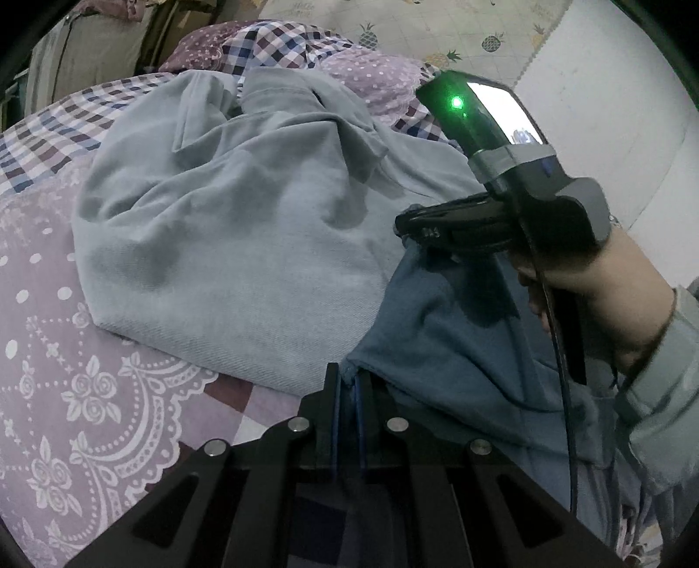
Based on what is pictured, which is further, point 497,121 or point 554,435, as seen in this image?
point 554,435

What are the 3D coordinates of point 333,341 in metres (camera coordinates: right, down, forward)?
(-0.006, 0.021, 0.145)

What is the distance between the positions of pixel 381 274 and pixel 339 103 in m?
0.251

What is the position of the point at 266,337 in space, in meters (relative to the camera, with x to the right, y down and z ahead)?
(-0.037, 0.017, 0.126)

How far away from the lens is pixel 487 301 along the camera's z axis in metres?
0.186

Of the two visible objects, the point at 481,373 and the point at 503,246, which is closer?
the point at 503,246

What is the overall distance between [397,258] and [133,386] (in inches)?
7.98

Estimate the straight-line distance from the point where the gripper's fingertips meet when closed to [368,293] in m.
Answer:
0.065

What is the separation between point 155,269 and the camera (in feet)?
0.370

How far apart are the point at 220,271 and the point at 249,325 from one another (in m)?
0.038

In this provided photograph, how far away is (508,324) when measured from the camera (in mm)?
182

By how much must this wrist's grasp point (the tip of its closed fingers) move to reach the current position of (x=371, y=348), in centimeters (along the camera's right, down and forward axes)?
(1.5, -1.1, 0.7)

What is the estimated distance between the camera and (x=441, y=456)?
0.064 metres

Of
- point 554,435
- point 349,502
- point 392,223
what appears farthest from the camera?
point 392,223

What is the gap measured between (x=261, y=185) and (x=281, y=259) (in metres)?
0.063

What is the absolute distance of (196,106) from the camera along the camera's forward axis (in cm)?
16.5

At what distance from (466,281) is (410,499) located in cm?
17.3

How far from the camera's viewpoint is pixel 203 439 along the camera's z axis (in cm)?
7.9

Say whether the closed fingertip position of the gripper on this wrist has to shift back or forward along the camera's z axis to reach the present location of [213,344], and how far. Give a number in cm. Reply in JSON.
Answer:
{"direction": "back", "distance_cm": 2.3}

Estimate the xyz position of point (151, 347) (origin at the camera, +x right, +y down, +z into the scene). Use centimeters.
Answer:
(-8.0, 1.8, 9.0)

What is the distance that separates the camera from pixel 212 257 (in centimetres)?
14.0

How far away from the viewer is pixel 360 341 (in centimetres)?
15.2

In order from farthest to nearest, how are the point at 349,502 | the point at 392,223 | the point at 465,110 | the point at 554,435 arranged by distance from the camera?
the point at 392,223 → the point at 554,435 → the point at 465,110 → the point at 349,502

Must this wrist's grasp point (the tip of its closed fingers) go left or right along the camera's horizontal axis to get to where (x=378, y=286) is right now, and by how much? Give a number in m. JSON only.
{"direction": "right", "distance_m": 0.024}

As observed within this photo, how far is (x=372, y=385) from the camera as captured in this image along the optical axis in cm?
11.1

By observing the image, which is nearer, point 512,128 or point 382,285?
point 512,128

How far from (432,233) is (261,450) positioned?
15.3cm
